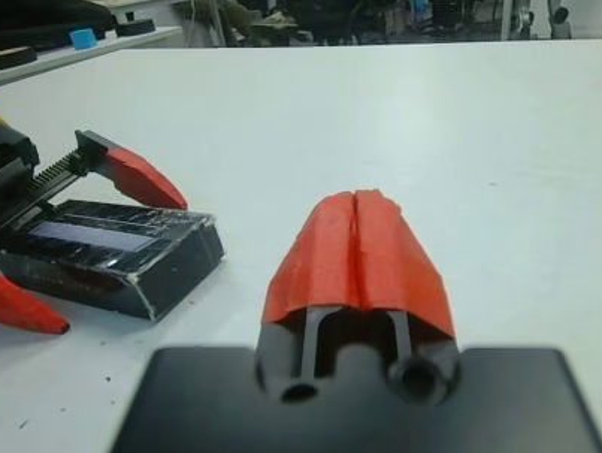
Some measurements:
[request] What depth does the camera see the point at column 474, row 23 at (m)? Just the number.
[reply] 3.028
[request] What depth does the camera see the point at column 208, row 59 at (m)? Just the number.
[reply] 0.820
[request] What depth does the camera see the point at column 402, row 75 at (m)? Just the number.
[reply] 0.539
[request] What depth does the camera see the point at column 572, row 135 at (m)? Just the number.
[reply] 0.313
